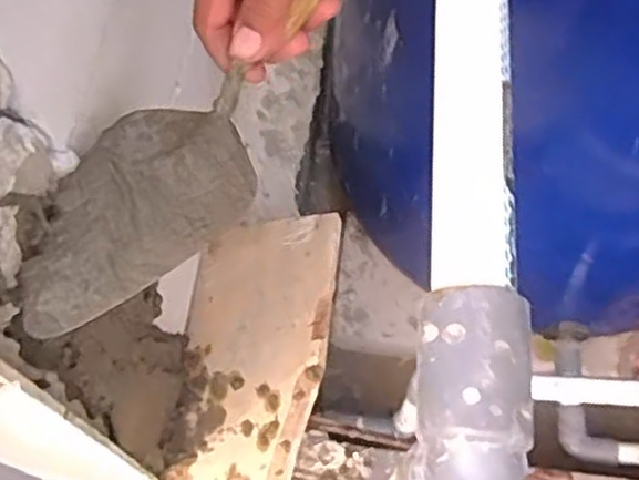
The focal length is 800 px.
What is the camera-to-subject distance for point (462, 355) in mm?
233

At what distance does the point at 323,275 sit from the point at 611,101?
1.085 ft

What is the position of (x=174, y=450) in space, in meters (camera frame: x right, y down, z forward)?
(-0.147, 0.212, 0.815)

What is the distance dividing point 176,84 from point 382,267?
58.5 centimetres

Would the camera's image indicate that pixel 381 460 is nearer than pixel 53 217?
No

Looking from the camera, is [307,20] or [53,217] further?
[307,20]

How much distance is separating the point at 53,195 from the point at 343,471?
63.5 cm

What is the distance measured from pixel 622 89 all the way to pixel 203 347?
1.588 ft

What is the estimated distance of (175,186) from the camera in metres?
0.437

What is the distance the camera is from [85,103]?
44.4cm

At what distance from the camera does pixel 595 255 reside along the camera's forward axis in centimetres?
97.5

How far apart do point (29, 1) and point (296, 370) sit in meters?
0.521

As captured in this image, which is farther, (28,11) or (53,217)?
(53,217)

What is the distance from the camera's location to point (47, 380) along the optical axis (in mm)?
486

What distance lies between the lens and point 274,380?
0.797 metres

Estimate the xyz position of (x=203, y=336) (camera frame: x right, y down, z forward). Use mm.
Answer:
(-125, 103, 859)

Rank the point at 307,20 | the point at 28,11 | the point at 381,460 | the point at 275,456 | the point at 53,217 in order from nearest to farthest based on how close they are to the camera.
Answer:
the point at 28,11 → the point at 53,217 → the point at 307,20 → the point at 275,456 → the point at 381,460

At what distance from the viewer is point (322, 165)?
4.345 feet

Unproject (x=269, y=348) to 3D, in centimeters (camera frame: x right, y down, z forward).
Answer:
(-5.2, 11.0, 82.4)

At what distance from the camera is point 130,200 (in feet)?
1.372

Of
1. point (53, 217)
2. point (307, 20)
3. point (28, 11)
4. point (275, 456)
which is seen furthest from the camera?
point (275, 456)

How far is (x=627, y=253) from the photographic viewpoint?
961mm

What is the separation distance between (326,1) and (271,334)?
446 millimetres
